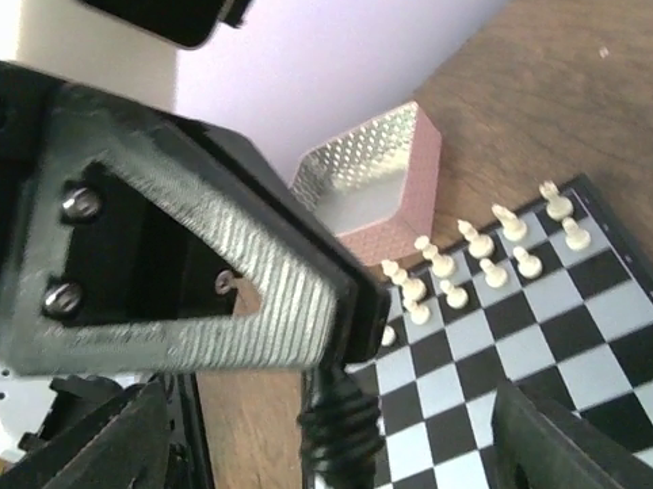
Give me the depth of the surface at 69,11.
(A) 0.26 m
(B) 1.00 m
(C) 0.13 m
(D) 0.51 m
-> (C) 0.13 m
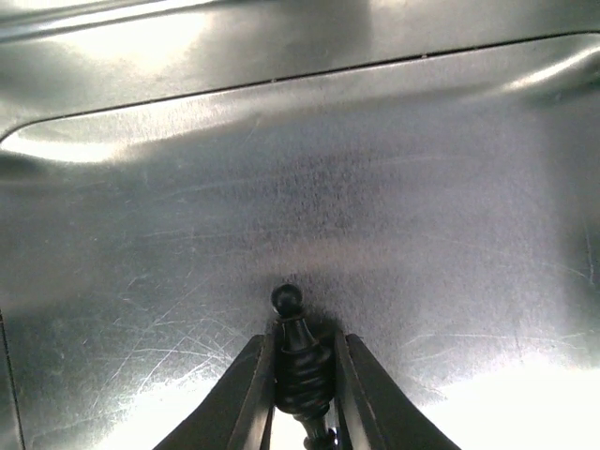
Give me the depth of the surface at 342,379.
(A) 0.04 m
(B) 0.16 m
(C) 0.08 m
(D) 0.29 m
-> (C) 0.08 m
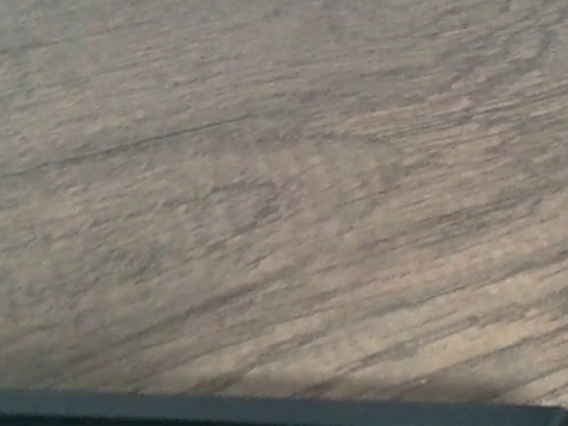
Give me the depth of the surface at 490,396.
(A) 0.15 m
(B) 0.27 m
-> (A) 0.15 m
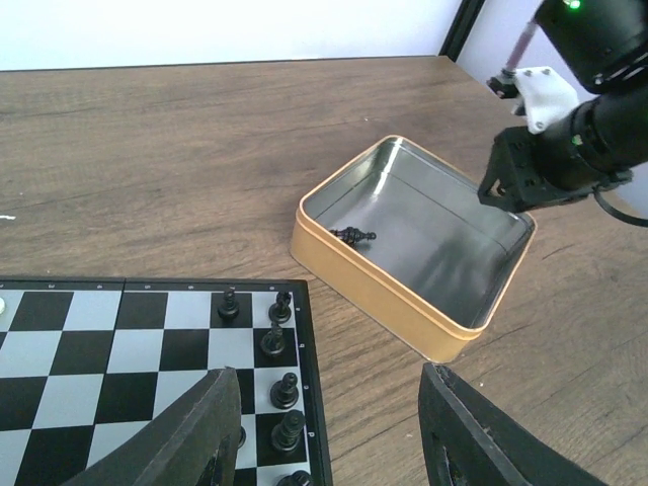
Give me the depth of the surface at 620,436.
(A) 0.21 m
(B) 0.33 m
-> (B) 0.33 m
